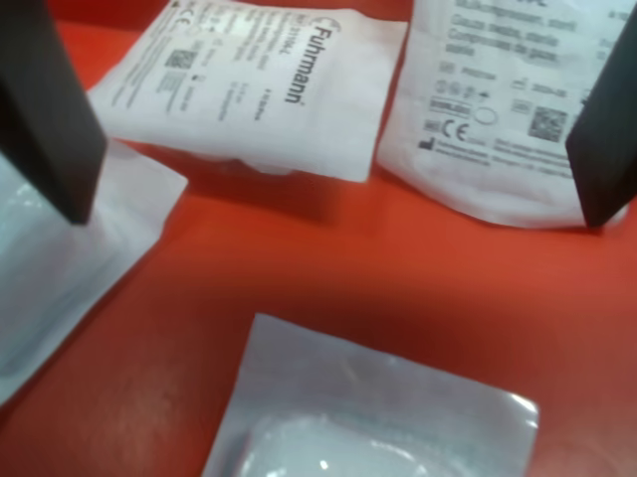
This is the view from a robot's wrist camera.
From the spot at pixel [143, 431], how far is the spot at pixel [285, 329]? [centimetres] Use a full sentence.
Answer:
The distance of the spot at pixel [143, 431] from the spot at pixel [285, 329] is about 4 cm.
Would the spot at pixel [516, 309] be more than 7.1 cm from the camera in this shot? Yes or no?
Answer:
yes
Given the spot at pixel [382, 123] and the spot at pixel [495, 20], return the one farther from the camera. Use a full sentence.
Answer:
Of the spot at pixel [382, 123] and the spot at pixel [495, 20], the one with the larger depth is the spot at pixel [382, 123].
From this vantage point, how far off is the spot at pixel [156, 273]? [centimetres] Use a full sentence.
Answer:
The distance between the lens and the spot at pixel [156, 273] is 18 cm.
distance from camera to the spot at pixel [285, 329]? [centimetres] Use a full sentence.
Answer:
In camera coordinates, the spot at pixel [285, 329] has a depth of 16 cm.
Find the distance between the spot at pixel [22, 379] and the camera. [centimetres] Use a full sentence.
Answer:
The range from the camera to the spot at pixel [22, 379] is 16 cm.
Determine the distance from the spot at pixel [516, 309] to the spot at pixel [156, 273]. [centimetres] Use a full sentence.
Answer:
The spot at pixel [516, 309] and the spot at pixel [156, 273] are 10 cm apart.
